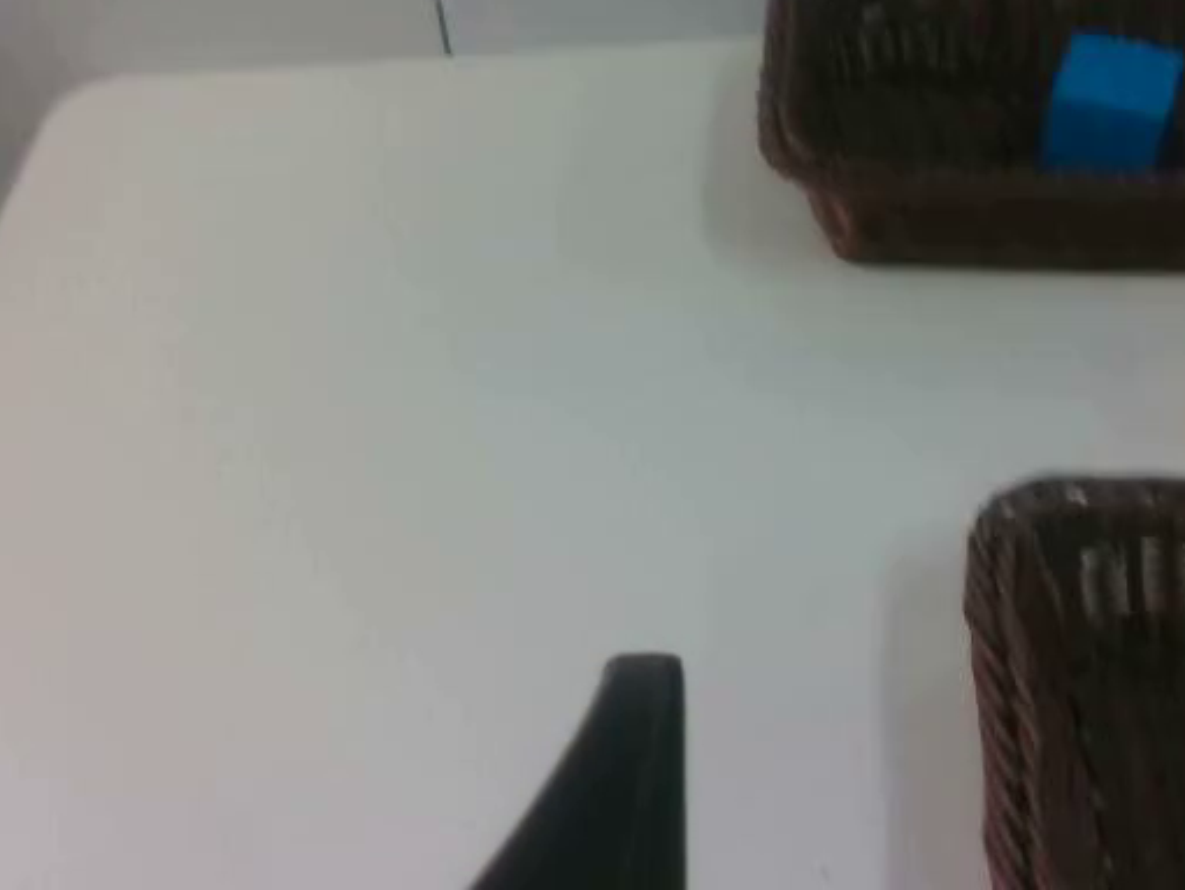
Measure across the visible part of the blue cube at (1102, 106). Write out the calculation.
Actual size ≈ 4.8 cm
Edges: (1053, 94), (1166, 122)
Size in pixels = sqrt((1166 - 1053)^2 + (122 - 94)^2) = 116 px
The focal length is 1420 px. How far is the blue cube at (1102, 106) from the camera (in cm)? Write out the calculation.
Depth = focal length * actual size / size in pixels = 1420 * 4.8 / 116 = 58.8 cm
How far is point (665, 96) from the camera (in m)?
0.761
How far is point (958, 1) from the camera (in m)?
0.714
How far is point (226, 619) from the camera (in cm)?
51.7
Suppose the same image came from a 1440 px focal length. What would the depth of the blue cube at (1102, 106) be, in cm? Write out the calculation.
Depth = focal length * actual size / size in pixels = 1440 * 4.8 / 116 = 59.6 cm
